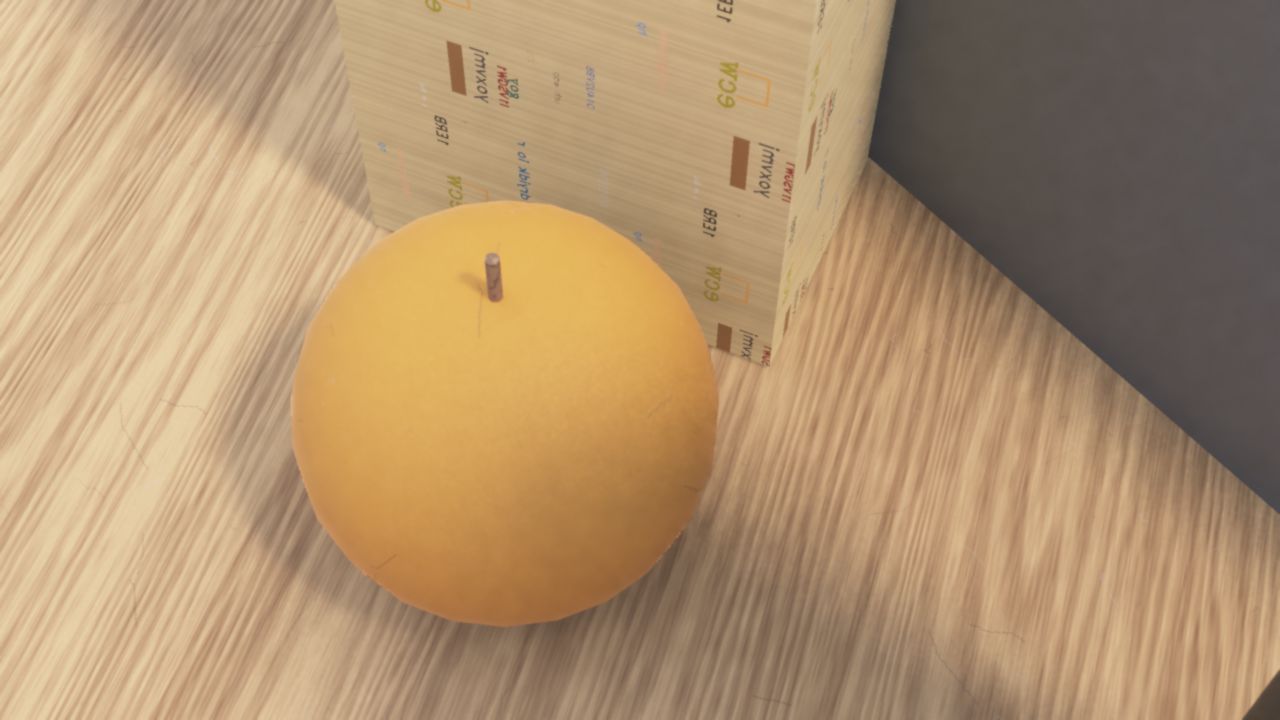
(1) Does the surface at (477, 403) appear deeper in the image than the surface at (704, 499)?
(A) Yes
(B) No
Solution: (B)
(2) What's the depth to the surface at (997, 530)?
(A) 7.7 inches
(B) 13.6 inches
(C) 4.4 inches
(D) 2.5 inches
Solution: (B)
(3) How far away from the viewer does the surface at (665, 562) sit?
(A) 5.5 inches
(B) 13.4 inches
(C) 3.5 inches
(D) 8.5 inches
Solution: (B)
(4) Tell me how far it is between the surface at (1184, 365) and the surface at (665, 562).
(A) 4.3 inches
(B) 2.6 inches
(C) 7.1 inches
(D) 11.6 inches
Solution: (A)
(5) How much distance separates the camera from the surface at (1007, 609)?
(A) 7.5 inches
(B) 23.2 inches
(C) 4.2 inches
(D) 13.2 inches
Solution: (D)
